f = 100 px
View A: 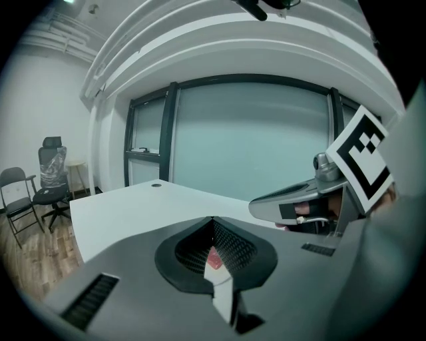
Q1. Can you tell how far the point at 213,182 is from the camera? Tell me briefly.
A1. It's about 0.977 metres away.

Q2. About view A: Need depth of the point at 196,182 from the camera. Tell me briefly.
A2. It's 1.042 metres away.

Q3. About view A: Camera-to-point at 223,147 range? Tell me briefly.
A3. I'd estimate 0.909 metres.

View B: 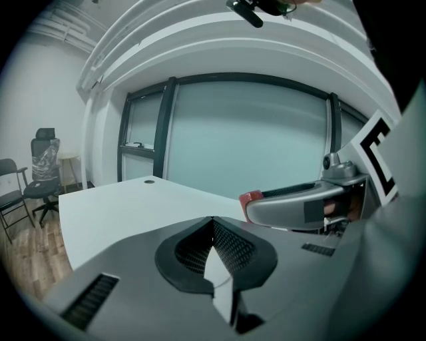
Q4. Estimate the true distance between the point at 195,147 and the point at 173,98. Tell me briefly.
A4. About 0.619 metres.

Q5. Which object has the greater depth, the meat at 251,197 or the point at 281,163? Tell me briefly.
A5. The point at 281,163 is further away.

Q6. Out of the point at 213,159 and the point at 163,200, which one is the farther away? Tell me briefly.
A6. Farther: the point at 213,159

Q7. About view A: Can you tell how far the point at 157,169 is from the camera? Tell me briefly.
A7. 1.226 metres, roughly.

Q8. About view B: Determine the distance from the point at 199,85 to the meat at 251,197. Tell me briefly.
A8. I get 1.203 metres.

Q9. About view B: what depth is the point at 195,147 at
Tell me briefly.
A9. Its depth is about 0.958 metres.

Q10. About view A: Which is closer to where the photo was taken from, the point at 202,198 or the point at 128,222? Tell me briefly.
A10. The nearer one is the point at 128,222.

